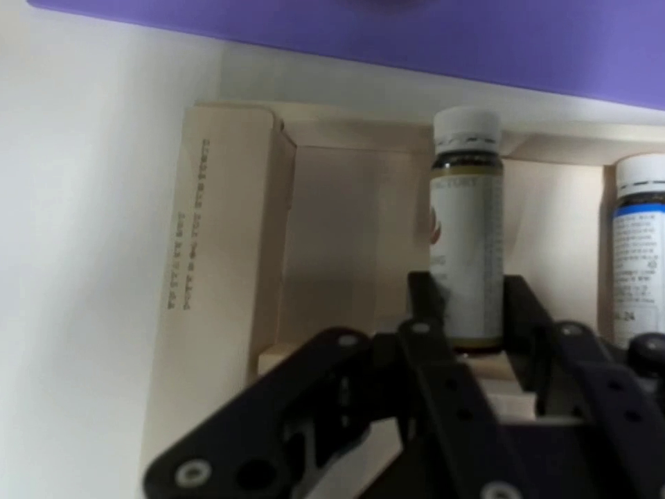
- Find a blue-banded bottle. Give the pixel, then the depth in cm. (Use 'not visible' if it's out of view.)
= [651, 270], 16.2 centimeters
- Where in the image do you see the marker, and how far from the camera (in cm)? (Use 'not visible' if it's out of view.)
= not visible
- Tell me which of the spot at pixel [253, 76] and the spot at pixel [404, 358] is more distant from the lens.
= spot at pixel [253, 76]
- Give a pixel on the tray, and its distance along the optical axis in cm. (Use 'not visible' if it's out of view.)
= [225, 208], 18.5 centimeters
